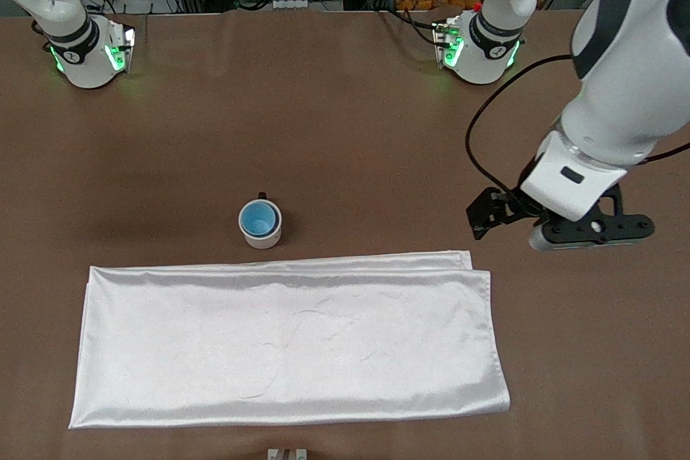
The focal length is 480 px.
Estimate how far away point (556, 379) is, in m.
1.003
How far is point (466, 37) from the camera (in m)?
1.169
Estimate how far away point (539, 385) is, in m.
0.999
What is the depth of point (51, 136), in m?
1.234
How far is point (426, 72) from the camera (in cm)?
127.6
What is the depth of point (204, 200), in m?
1.163
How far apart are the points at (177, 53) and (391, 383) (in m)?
1.013
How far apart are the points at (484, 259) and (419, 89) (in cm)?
48.1
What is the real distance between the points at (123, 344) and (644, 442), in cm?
109.2
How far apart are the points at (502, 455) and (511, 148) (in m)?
0.711
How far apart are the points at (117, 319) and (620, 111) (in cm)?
97.5
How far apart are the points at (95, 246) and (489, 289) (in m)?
0.909
